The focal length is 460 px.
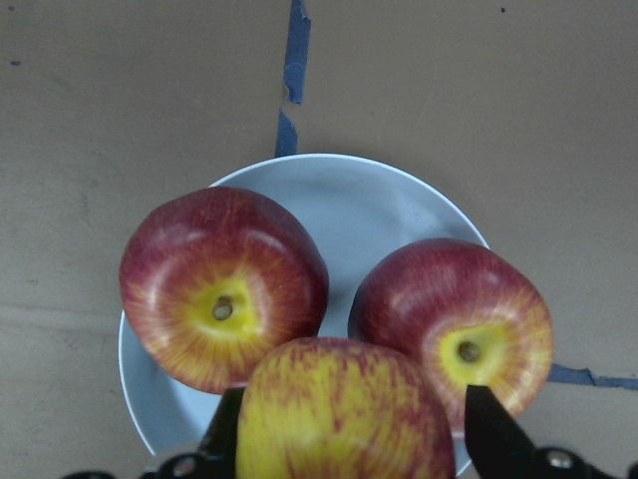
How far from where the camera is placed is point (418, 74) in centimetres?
21.6

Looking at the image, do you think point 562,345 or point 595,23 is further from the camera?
point 562,345

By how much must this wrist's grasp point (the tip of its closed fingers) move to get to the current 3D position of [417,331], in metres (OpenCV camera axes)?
(0.023, -0.025, 0.007)

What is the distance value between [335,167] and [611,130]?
138 millimetres

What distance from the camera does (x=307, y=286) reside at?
162 millimetres

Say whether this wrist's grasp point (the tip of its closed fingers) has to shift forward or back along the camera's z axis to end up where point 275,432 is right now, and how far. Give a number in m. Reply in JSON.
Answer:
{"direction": "back", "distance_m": 0.047}

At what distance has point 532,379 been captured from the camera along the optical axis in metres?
0.169

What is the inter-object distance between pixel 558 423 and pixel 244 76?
0.778 ft

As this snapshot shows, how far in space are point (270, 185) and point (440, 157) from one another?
83 millimetres

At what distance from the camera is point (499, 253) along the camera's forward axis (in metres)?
0.229

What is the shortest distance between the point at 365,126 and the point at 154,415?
0.550ft

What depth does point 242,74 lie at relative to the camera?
21.2 centimetres

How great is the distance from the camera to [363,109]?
21.7 cm

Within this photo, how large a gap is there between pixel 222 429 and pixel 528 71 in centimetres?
20.4

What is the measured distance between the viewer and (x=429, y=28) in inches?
8.40

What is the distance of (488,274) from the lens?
167mm

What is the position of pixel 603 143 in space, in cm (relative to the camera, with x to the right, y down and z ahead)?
(13.8, -4.8, 22.4)

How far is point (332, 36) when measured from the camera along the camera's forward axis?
21.2 centimetres

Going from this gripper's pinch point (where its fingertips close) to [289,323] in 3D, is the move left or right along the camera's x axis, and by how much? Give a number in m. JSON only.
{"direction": "left", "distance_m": 0.023}

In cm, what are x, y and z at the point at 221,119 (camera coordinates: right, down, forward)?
(-4.6, -5.6, 21.4)

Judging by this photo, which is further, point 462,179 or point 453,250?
point 462,179

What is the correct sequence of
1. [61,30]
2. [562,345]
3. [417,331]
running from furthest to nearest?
1. [562,345]
2. [61,30]
3. [417,331]

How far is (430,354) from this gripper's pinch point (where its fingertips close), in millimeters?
33

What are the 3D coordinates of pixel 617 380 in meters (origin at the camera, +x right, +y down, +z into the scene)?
(0.156, 0.073, 0.241)

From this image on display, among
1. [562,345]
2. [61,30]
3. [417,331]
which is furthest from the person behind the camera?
[562,345]

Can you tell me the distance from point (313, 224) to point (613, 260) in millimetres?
153

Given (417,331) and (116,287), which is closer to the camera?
(417,331)
